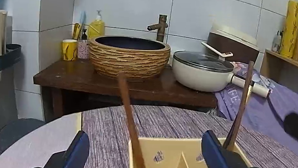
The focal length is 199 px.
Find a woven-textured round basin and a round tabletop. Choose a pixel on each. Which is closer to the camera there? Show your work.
Woven-textured round basin: at (129, 57), depth ~ 76.7 cm
Round tabletop: at (112, 139), depth ~ 45.6 cm
Comparison: 45.6 < 76.7
Answer: round tabletop
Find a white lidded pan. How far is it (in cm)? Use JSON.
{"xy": [200, 75], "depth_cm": 77.0}
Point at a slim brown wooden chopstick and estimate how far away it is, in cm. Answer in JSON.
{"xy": [129, 117], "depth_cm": 22.2}
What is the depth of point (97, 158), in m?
0.388
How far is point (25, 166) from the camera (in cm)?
31.7
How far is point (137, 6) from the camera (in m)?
1.113
